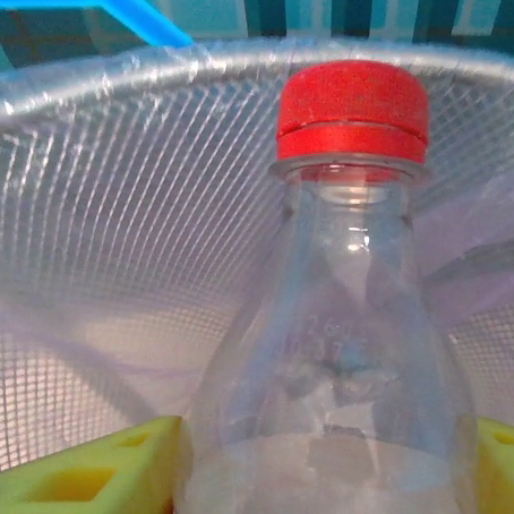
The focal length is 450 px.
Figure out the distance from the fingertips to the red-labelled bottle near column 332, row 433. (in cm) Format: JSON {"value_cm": 2.9}
